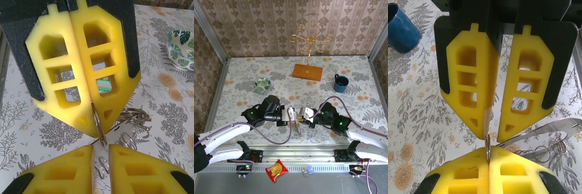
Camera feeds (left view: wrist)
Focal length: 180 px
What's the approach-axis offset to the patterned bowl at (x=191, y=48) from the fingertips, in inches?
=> approx. 14.4 in
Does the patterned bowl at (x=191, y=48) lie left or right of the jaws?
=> right
